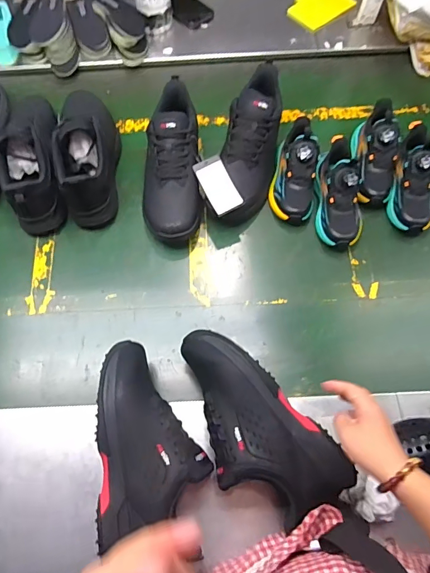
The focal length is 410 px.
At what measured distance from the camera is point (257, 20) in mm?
1054

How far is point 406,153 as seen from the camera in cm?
78.8

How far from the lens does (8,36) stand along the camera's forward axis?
94.2 centimetres

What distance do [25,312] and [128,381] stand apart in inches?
11.72

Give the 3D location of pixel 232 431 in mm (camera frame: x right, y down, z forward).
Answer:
(22, 197, 544)

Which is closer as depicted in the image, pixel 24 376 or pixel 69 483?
pixel 69 483

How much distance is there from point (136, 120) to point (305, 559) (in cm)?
87.0

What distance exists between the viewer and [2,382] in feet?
2.224

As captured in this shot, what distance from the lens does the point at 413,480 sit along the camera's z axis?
40.6cm

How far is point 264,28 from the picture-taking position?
3.437 feet

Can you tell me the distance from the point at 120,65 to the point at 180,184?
1.408 ft

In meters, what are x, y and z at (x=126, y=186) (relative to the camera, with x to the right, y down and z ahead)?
(-0.190, -0.211, 0.857)

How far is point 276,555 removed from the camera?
465mm

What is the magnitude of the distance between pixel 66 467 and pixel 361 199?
0.717 meters

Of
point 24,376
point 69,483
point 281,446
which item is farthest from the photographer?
point 24,376

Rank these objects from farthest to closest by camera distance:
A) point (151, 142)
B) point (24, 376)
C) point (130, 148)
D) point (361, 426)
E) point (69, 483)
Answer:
point (130, 148) → point (151, 142) → point (24, 376) → point (69, 483) → point (361, 426)

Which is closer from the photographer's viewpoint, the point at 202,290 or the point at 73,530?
the point at 73,530

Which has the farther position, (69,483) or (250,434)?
(69,483)

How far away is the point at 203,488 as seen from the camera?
610mm

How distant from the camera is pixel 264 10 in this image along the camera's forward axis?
3.483ft

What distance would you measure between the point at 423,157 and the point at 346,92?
47.6cm

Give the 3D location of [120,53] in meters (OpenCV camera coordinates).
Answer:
(-0.226, -0.553, 0.970)

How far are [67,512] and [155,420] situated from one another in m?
0.207
